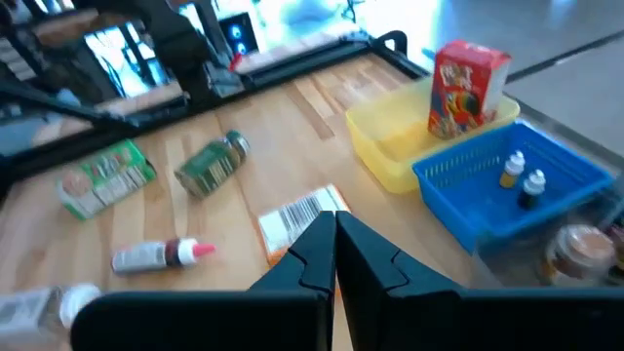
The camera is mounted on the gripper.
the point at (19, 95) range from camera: 48 centimeters.
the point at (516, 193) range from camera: 37 centimeters.
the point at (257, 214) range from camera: 42 centimeters.
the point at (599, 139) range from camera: 150 centimeters.
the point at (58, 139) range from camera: 60 centimeters.
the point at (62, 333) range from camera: 34 centimeters.
